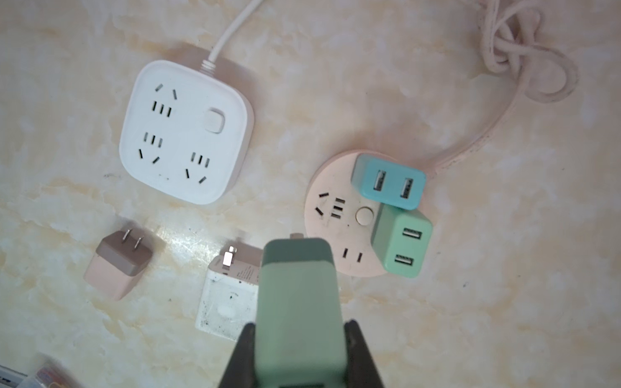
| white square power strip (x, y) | (185, 129) |
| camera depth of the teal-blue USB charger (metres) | 0.184 |
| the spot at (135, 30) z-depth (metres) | 0.237 |
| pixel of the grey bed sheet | not visible |
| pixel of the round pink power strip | (339, 227) |
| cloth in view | no |
